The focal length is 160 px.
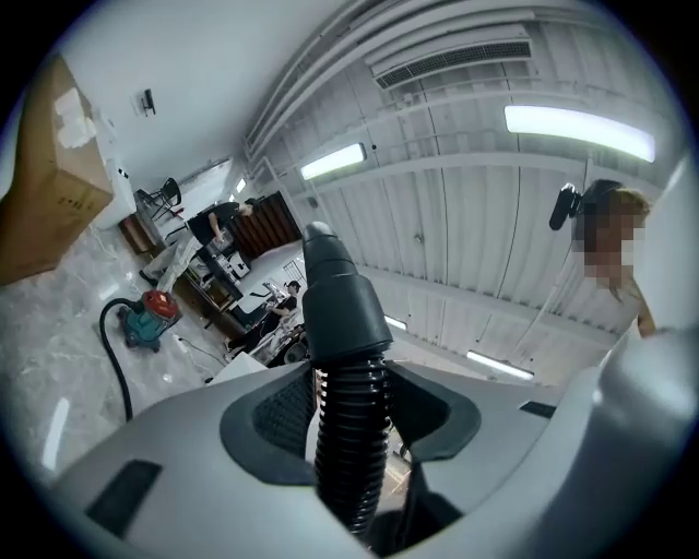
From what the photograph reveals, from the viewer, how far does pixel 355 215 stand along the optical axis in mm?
2565

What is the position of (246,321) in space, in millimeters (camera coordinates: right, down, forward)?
(-2358, 915, 3386)

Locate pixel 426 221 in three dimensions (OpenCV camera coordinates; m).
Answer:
(0.931, -0.732, 1.817)

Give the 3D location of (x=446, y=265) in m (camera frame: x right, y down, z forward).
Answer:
(1.304, -0.214, 2.030)

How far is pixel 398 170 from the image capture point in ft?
4.903

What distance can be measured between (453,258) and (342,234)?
201.7 cm

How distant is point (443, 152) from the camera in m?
1.184

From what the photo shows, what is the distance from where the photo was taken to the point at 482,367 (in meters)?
2.627

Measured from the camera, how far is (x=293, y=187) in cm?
310.8

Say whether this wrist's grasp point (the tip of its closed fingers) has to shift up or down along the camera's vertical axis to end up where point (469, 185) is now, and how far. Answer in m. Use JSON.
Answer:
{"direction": "up", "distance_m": 0.971}

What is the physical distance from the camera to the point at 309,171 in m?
2.035

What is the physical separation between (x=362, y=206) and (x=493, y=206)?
1.701 m

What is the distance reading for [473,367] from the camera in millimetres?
2719

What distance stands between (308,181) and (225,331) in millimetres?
3315

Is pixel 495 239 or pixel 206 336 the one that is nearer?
pixel 495 239

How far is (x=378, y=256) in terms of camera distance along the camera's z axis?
2851mm

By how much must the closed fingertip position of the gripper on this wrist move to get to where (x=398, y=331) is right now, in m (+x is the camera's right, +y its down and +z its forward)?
(1.248, 1.223, 3.939)

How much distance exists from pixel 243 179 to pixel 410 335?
622.9 centimetres

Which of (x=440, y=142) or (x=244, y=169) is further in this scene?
(x=244, y=169)

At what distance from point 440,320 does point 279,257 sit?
3.850 meters

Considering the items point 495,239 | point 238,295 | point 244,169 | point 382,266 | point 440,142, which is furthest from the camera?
point 244,169

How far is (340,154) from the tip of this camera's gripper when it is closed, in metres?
2.060

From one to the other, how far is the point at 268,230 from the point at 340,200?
246.8 cm

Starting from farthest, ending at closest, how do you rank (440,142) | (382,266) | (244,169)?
(244,169) → (382,266) → (440,142)

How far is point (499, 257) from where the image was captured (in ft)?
4.684

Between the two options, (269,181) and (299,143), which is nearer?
(299,143)

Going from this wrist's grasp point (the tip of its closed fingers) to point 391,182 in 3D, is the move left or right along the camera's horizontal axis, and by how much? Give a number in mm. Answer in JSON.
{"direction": "right", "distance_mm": 502}
